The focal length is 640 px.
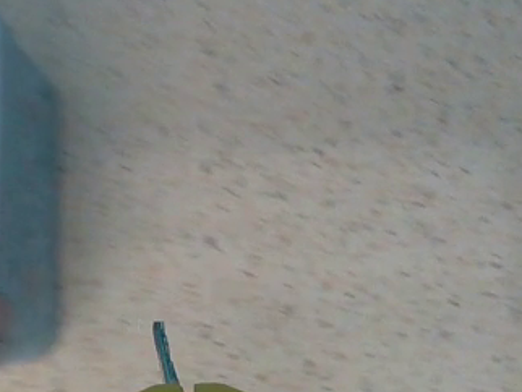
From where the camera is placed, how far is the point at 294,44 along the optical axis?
0.282 metres

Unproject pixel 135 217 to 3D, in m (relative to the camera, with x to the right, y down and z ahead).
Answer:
(-0.054, 0.009, 0.267)

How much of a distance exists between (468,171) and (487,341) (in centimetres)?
6.8

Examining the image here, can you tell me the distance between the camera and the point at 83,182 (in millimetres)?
270

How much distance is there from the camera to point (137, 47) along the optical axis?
11.10 inches

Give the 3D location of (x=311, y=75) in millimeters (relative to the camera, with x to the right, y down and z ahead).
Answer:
(21, -52, 279)

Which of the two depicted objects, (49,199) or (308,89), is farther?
(308,89)

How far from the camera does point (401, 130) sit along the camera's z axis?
0.901 ft

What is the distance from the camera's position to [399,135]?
27.4 cm

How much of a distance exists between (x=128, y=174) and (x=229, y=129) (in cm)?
4.8

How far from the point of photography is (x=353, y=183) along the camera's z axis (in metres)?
0.270

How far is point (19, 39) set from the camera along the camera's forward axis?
0.283 m

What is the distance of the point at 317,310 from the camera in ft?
0.854

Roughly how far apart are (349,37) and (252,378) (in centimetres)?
15.0

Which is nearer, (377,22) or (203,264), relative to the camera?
(203,264)

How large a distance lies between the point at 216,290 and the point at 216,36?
11.2 cm

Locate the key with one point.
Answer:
[164,357]
